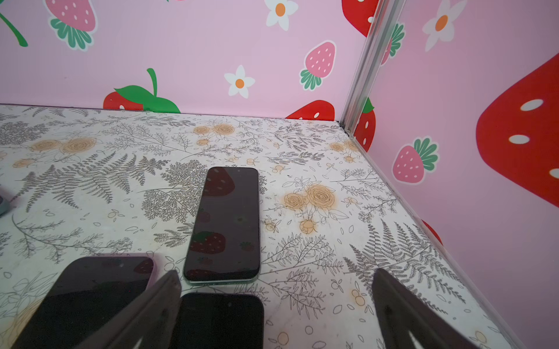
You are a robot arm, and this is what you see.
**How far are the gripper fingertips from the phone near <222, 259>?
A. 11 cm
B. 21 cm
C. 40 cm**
A

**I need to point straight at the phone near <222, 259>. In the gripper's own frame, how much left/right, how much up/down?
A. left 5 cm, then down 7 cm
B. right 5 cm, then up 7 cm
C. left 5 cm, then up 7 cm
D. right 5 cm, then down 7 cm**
A

